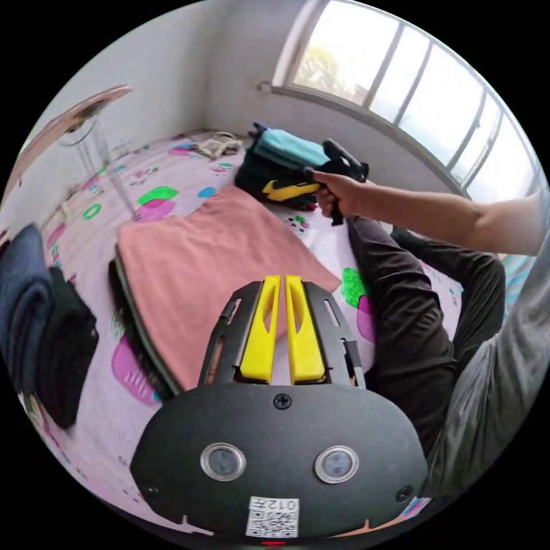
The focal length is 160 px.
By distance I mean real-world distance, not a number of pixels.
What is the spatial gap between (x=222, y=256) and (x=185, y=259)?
0.256ft

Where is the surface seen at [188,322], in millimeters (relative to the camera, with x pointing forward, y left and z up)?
(240, 147, -69)

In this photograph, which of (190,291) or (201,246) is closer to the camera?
(190,291)

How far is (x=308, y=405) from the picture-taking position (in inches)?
1.79

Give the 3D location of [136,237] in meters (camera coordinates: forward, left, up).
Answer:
(0.293, 0.335, 0.103)

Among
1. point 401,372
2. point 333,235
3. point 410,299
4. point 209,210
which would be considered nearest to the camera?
point 401,372

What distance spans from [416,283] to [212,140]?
1.397 metres

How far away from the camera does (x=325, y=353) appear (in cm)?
6.9

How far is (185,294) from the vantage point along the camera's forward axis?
262mm

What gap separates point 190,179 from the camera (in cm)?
58.7

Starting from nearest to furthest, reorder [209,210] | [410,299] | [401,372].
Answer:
1. [401,372]
2. [410,299]
3. [209,210]

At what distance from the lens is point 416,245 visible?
56.7cm

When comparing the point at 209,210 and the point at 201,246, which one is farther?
the point at 209,210

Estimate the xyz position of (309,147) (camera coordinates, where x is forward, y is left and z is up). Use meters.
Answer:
(0.469, -0.122, 0.488)

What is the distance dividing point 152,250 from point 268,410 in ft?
1.257

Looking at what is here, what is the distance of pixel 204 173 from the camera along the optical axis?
0.631 metres

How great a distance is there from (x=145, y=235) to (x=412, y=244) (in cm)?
98.4

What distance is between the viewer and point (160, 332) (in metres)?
0.217

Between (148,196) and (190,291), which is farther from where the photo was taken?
(148,196)

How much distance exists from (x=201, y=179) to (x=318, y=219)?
21.61 inches

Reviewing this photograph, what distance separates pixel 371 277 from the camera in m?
0.462

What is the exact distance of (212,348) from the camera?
0.235 feet

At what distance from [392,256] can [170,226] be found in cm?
62.9
